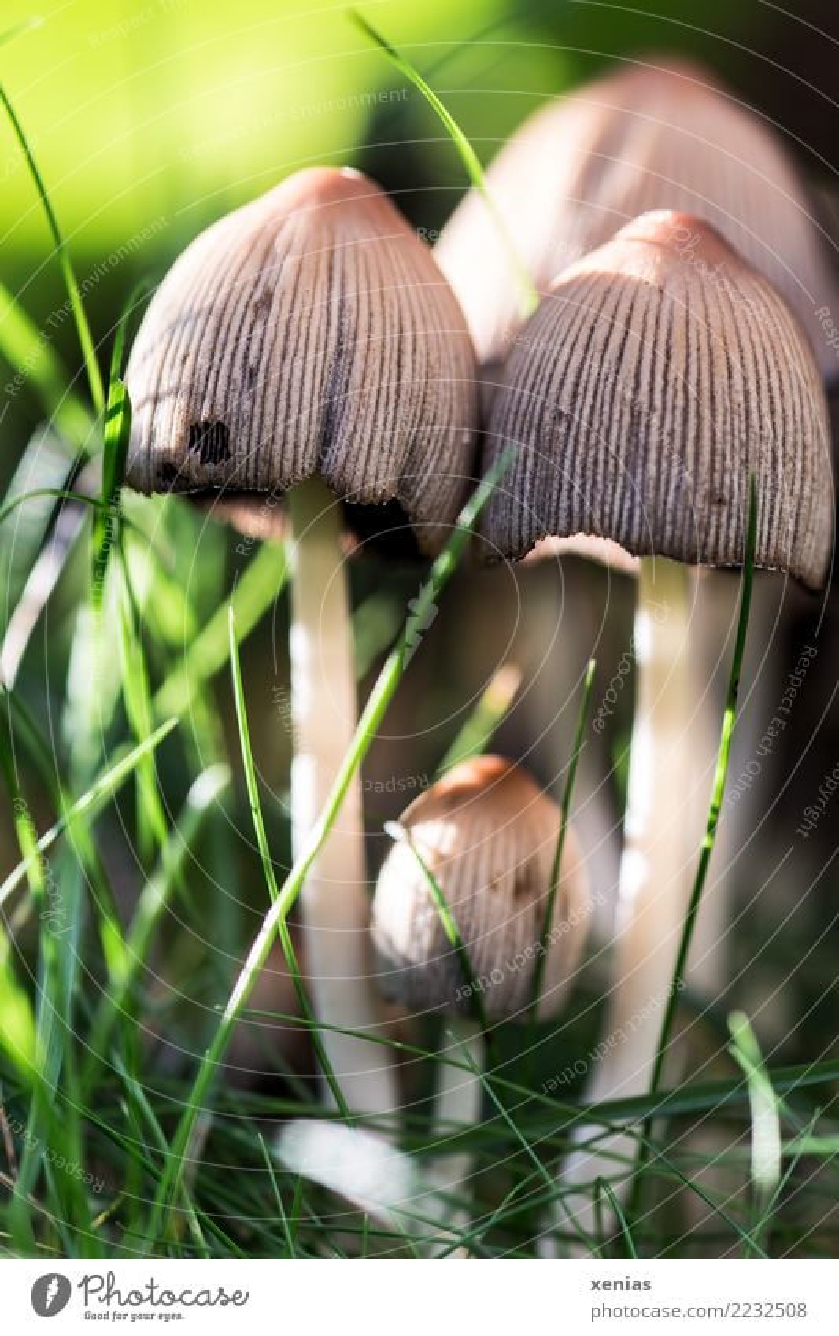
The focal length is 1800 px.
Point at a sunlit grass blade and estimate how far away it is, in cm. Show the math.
Pixel: (317, 834)
Endpoints: (147, 1243), (506, 450)
Size in pixels = √((506 - 147)² + (1243 - 450)²) = 870 px
Actual size ≈ 6.7 cm
Distance from the camera = focal length × actual size / size in pixels = 1800 × 6.7 / 870 = 13.9 cm
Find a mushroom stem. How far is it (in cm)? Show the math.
Pixel: (646, 859)
Endpoints: (589, 1223), (679, 567)
Size in pixels = √((679 - 589)² + (1223 - 567)²) = 662 px
Actual size ≈ 5.8 cm
Distance from the camera = focal length × actual size / size in pixels = 1800 × 5.8 / 662 = 15.8 cm
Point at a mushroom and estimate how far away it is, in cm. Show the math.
Pixel: (666, 494)
Endpoints: (603, 1171), (666, 211)
Size in pixels = √((666 - 603)² + (1171 - 211)²) = 962 px
Actual size ≈ 7.7 cm
Distance from the camera = focal length × actual size / size in pixels = 1800 × 7.7 / 962 = 14.4 cm
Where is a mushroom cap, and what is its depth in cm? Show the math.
Pixel: (630, 180)
Endpoints: (454, 214), (800, 180)
Size in pixels = √((800 - 454)² + (214 - 180)²) = 348 px
Actual size ≈ 3.3 cm
Distance from the camera = focal length × actual size / size in pixels = 1800 × 3.3 / 348 = 17.1 cm
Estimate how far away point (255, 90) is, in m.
0.175
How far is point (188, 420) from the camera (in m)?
0.142
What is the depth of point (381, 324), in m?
0.142
